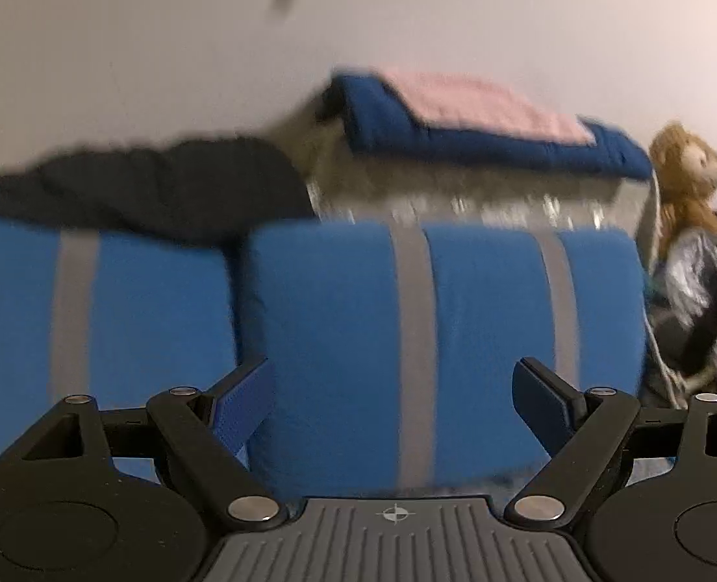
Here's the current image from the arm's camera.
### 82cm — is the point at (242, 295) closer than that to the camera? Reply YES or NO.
YES

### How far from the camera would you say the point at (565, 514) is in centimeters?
5.8

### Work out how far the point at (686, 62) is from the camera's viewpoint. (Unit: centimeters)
78.4

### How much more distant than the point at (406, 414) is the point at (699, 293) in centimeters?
8.9

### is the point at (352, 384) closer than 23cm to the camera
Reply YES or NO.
NO

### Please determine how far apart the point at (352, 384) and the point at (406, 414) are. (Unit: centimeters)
6.5

